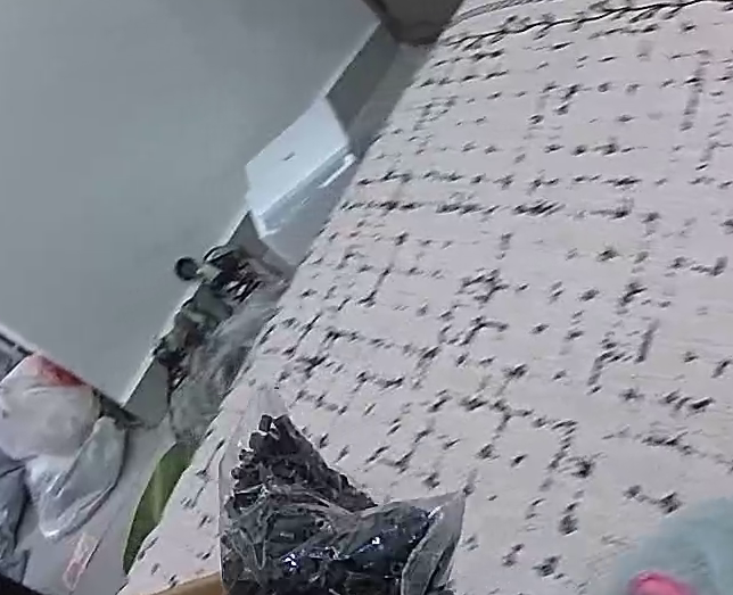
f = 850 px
### Estimate, in the real 3D scene, the distance from the spot at pixel column 239, row 298 to the spot at pixel column 516, row 126.
[a] 41.3 cm
[b] 90.1 cm
b

### Estimate, in the real 3D scene, the distance from the spot at pixel column 708, row 589 to the spot at pixel column 327, row 441.
[a] 18.2 cm
[b] 25.8 cm
[c] 12.9 cm
b

### Estimate, in the real 3D scene, the distance from the spot at pixel column 120, row 242 to the spot at pixel column 337, row 101.
[a] 49.8 cm
[b] 98.2 cm
[c] 25.2 cm
[d] 12.8 cm
a

### For this image, determine the depth of the spot at pixel column 516, row 126.
[a] 48.1 cm
[b] 93.9 cm
a

